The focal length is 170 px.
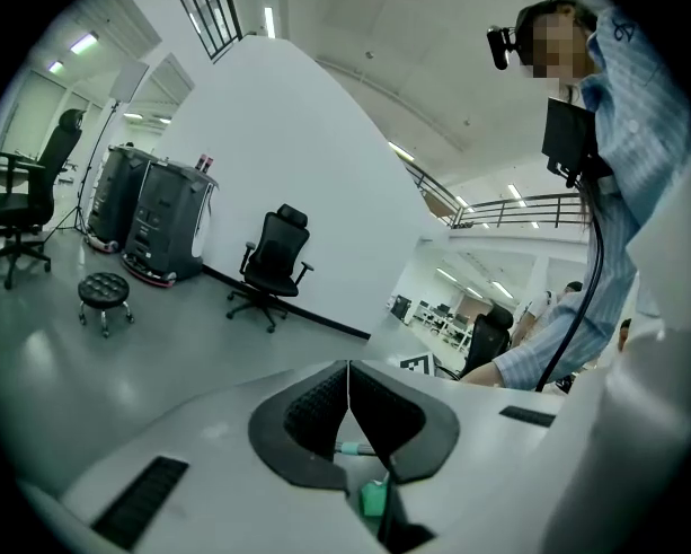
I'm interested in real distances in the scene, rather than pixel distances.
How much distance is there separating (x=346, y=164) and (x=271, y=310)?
1.909m

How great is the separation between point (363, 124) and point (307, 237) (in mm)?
1585

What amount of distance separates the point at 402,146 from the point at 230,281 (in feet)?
22.322

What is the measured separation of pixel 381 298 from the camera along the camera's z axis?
2.281 metres

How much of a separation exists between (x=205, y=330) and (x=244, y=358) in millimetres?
372

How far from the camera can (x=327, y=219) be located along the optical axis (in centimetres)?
189.4

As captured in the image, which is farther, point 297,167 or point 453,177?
point 453,177

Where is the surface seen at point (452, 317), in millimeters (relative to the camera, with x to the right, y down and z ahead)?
(4123, 1557, 5851)

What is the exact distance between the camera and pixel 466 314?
5756 millimetres

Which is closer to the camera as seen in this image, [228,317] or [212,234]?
[228,317]

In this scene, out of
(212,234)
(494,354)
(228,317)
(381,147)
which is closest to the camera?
(494,354)

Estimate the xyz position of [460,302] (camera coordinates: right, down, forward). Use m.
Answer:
(4.641, 1.040, 6.094)

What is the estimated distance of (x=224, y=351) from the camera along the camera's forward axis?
0.958 metres

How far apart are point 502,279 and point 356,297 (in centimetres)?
473.3

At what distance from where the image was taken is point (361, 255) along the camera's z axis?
6.832ft

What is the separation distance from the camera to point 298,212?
69.22 inches

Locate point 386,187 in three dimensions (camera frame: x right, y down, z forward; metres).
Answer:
(0.502, -1.104, 1.944)

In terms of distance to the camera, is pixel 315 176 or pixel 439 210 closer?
pixel 315 176

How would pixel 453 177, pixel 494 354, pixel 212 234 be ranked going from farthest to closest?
pixel 453 177 → pixel 212 234 → pixel 494 354

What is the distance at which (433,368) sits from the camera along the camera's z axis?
8.73 inches

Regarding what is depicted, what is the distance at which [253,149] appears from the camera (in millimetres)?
1479

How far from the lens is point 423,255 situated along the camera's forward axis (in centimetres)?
497.9

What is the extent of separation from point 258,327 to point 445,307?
6.427 metres
